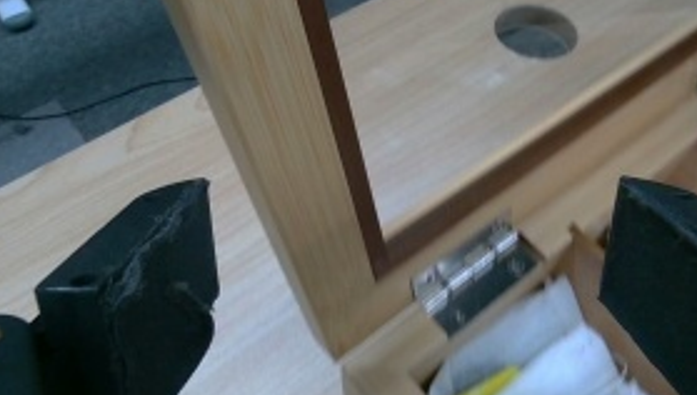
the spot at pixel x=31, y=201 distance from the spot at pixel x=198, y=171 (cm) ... 8
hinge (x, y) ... x=478, y=256
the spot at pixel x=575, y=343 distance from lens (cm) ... 16
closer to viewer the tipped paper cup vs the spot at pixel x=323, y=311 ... not in frame
